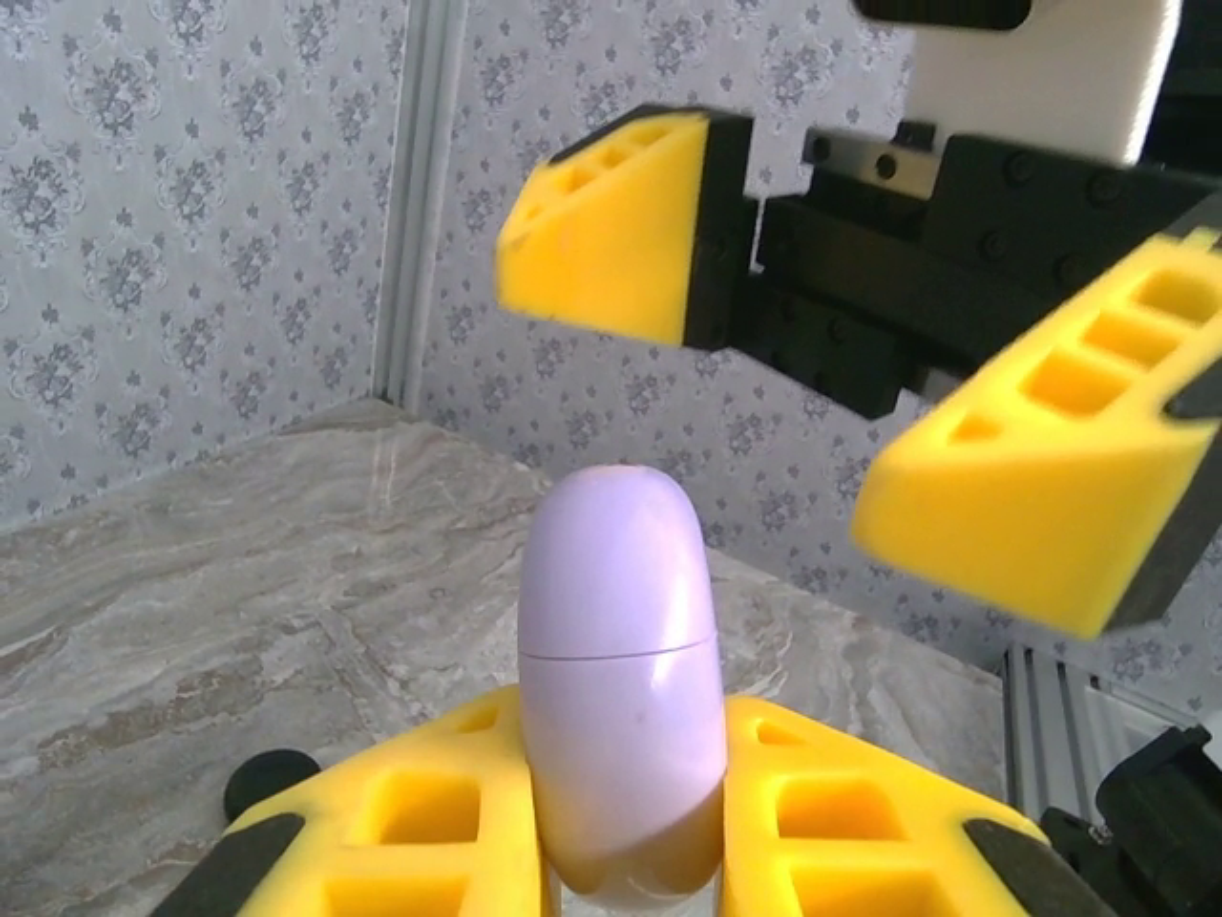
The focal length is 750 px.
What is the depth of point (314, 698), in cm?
46.8
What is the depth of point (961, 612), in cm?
72.7
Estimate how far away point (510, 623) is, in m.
0.573
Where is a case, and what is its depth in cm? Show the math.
Pixel: (621, 669)
Opposite edges: (521, 692), (721, 678)
Size in pixels = sqrt((721 - 521)^2 + (692 - 678)^2) = 200 px
Physical size: about 1.9 cm
Distance = focal length * physical size / size in pixels = 750 * 1.9 / 200 = 7.1 cm
